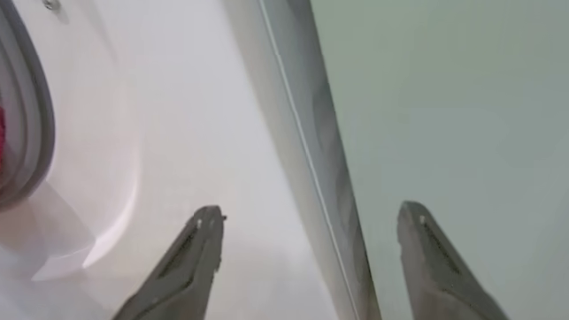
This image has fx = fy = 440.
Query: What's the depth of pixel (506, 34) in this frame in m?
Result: 0.194
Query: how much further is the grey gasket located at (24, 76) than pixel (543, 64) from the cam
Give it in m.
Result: 0.074
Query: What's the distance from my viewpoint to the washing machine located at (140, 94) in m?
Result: 0.246
